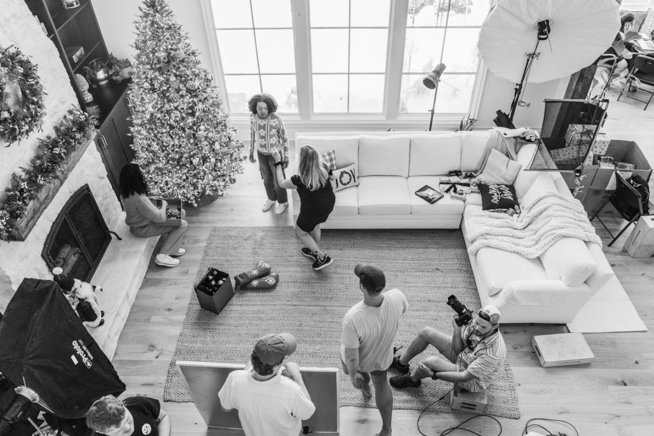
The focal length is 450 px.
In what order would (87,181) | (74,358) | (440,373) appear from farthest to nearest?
(87,181) > (440,373) > (74,358)

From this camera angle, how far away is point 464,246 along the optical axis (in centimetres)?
465

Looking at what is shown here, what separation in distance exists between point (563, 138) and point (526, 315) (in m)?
1.77

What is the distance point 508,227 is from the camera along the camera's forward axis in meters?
4.27

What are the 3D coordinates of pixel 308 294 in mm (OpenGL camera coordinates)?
(-170, -708, -4200)

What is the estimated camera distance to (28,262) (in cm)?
335

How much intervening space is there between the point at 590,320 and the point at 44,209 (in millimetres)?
4542

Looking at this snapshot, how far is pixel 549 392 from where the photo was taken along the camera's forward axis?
3444 mm

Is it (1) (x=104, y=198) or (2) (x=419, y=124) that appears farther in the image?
(2) (x=419, y=124)

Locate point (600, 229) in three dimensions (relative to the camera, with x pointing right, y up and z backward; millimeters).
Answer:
(2928, -118, -4875)

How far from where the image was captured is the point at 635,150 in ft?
16.0

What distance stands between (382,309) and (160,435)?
1567mm

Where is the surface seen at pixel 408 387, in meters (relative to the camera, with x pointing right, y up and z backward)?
(0.63, -1.30, -3.49)

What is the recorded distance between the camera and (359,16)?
212 inches

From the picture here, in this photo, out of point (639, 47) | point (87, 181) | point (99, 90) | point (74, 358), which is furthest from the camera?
point (639, 47)

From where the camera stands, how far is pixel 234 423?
3195 millimetres

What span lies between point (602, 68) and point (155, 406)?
7.55 meters

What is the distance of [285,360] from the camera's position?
3.64 m

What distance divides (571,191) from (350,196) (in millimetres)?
2249

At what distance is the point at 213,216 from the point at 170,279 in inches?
38.2

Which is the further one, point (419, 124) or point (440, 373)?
point (419, 124)

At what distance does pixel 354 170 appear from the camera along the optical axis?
480 cm

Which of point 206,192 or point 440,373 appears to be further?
point 206,192
